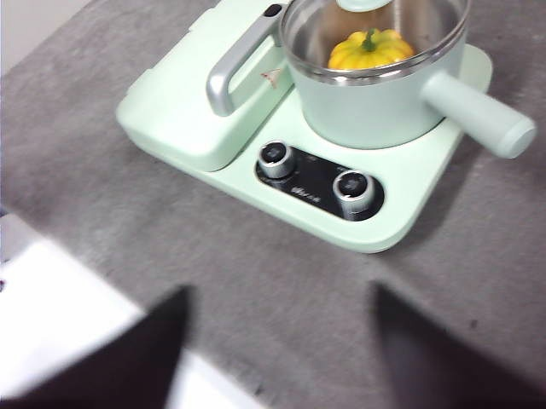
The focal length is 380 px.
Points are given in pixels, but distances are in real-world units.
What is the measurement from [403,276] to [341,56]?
0.212 metres

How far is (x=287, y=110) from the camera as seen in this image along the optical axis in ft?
1.380

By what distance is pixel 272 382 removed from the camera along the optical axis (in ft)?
1.079

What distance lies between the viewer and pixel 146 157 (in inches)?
20.59

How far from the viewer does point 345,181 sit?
329 mm

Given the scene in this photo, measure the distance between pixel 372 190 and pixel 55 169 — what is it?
1.537ft

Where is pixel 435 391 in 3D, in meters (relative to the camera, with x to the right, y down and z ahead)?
(0.032, 0.038, 0.078)

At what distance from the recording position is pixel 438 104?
304 mm

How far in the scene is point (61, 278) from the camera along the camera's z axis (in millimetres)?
451

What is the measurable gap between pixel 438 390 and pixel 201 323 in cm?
32.6

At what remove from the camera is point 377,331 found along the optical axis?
0.110m

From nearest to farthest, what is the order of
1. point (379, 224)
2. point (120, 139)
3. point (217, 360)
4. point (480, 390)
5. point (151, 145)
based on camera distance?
1. point (480, 390)
2. point (379, 224)
3. point (217, 360)
4. point (151, 145)
5. point (120, 139)

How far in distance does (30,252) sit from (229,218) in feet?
0.872

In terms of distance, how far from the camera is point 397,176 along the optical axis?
0.339m

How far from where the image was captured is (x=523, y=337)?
29.8cm

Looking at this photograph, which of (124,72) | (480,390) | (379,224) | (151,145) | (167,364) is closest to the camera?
(480,390)

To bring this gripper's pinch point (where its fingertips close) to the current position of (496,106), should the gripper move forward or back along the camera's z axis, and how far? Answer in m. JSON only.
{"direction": "forward", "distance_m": 0.146}

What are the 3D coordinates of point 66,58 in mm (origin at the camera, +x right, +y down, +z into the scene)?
(-397, -271, 720)

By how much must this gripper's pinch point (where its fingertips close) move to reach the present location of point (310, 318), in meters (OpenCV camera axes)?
(0.026, 0.075, 0.226)

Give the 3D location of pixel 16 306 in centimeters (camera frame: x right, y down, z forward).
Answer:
(-30.5, 11.9, 44.6)

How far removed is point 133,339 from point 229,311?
29.7 centimetres

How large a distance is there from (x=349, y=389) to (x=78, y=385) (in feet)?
0.928

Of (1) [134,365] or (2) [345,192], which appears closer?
(1) [134,365]

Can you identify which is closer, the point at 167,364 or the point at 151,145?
the point at 167,364

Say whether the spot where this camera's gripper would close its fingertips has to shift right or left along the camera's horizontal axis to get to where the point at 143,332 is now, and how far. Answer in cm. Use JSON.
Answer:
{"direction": "left", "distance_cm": 3.2}

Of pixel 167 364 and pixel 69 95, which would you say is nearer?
pixel 167 364

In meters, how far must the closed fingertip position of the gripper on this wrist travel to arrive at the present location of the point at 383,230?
0.209
